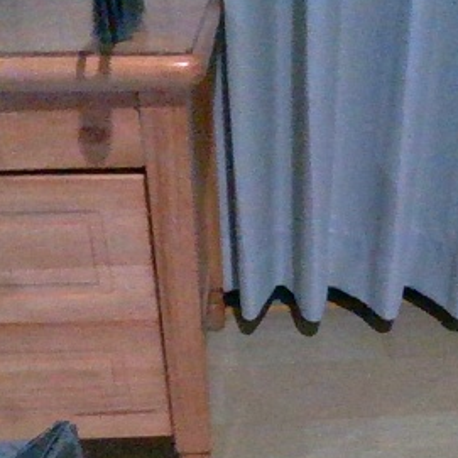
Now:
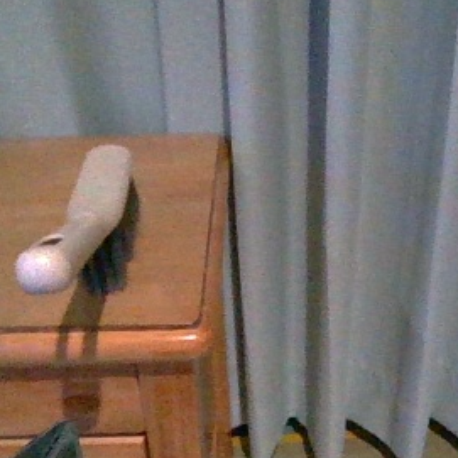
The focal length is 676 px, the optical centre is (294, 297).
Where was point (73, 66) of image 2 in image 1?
hidden
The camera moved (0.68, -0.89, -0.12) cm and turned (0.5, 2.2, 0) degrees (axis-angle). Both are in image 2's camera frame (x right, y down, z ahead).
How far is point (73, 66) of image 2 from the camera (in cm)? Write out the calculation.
In image 1: hidden, so can't triangulate
Estimated depth ~ 71.8 cm
